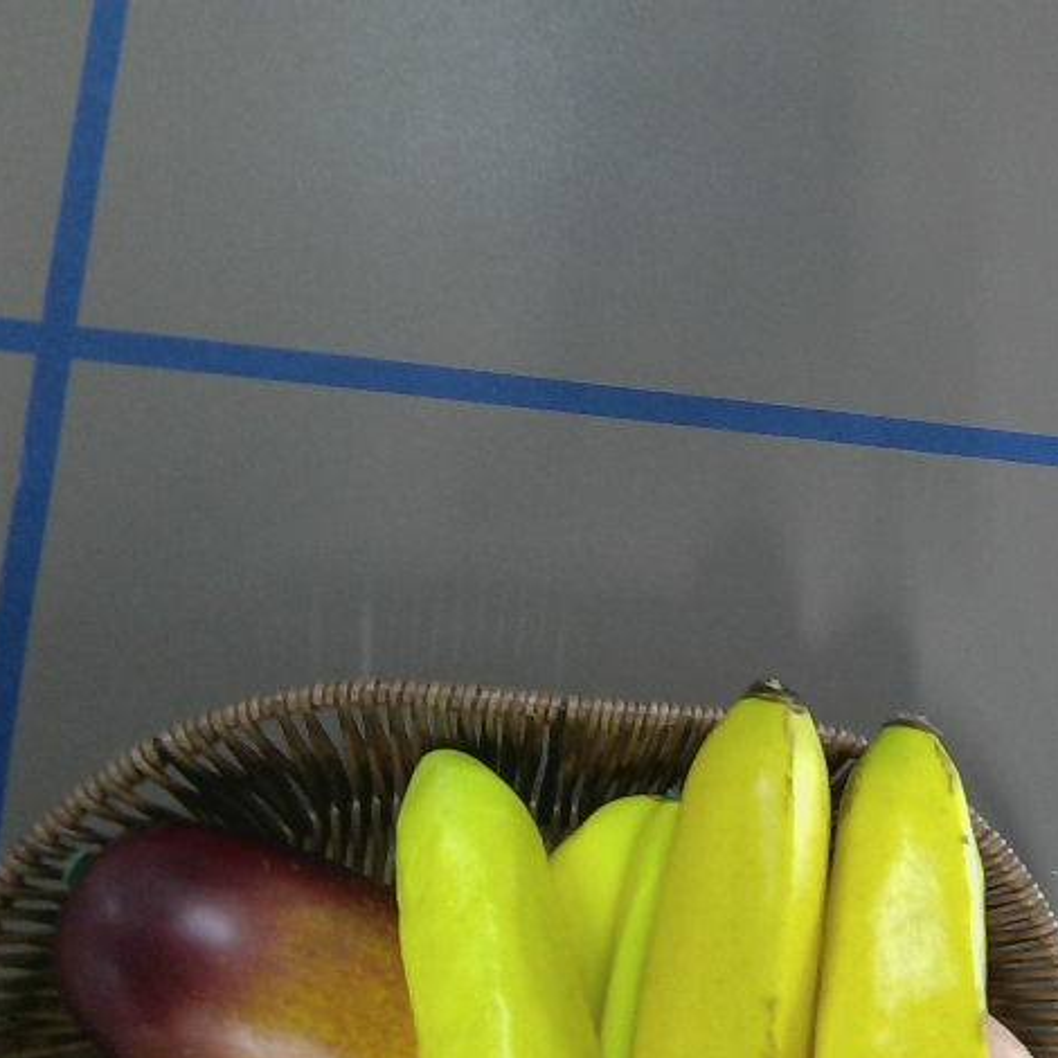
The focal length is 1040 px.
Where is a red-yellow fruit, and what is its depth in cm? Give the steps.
Position in the image: (187, 948)
Edges: (52, 952), (397, 952)
Size in the image = 397 - 52 = 345 px
Actual size ~ 8.2 cm
Distance = focal length * actual size / size in the image = 1040 * 8.2 / 345 = 24.7 cm
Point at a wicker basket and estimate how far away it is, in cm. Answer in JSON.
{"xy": [291, 743], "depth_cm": 28.3}
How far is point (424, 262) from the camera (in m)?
0.327
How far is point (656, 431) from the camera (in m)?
0.334
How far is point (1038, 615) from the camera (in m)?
0.347
